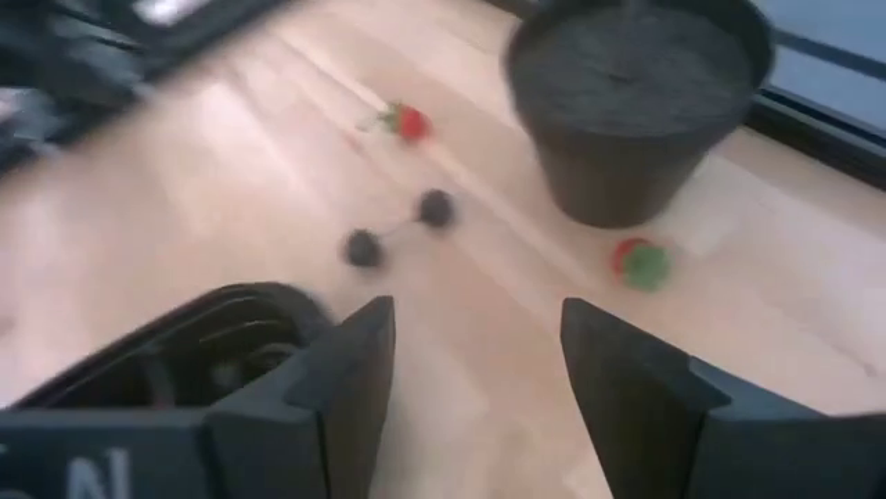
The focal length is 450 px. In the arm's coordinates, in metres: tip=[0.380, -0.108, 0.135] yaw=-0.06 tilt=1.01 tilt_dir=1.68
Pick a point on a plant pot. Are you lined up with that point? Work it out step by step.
Plant pot: at (616, 172)
Spot straight below the gripper: (537, 454)
Offset right in the image ≈ 0.057 m
Offset up in the image ≈ 0.112 m
Image right, in the arm's axes = (cos(yaw), sin(yaw)) = (cos(-0.06), sin(-0.06)) = (0.998, -0.060)
Image up, in the arm's axes = (-sin(yaw), cos(yaw)) = (0.060, 0.998)
Move = offset right · image right + offset up · image up = 0.057 · (0.998, -0.060) + 0.112 · (0.060, 0.998) = (0.064, 0.108) m
Goal = tip + move = (0.380, -0.108) + (0.064, 0.108) = (0.444, 0.000) m
Length of the move = √(0.064² + 0.108²) = 0.126 m
Lined up (within 0.02 m)? 0.126 ≥ 0.02, so no
